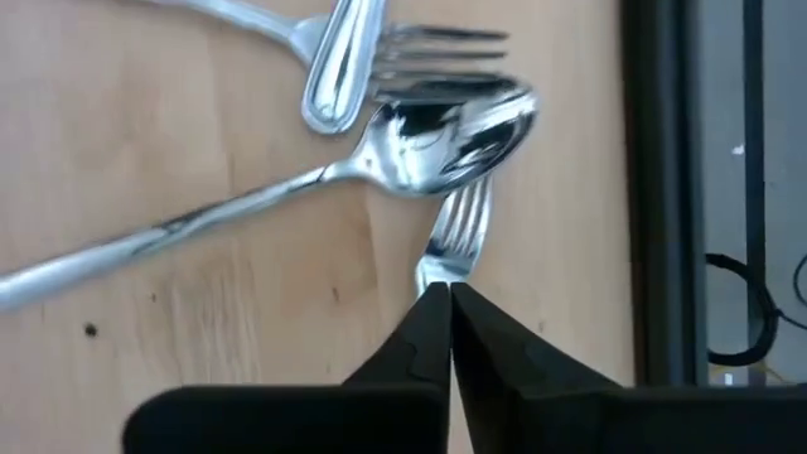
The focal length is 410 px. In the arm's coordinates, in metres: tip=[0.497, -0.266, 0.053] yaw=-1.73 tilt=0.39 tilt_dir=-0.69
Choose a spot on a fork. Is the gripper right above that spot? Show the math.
Fork: at (457, 233)
Where the gripper would land: (406, 274)
Offset right in the picture ≈ 0.019 m
Offset up in the picture ≈ 0.015 m
Picture right, in the arm's axes = (cos(yaw), sin(yaw)) = (cos(-1.73), sin(-1.73)) = (-0.159, -0.987)
Picture up, in the arm's axes = (-sin(yaw), cos(yaw)) = (0.987, -0.159)
Move = offset right × picture right + offset up × picture up = 0.019 × (-0.159, -0.987) + 0.015 × (0.987, -0.159) = (0.012, -0.021) m
Target = tip + move = (0.497, -0.266) + (0.012, -0.021) = (0.509, -0.287) m
Length of the move = √(0.012² + (-0.021)²) = 0.024 m
Lined up (within 0.02 m)? 0.024 ≥ 0.02, so no
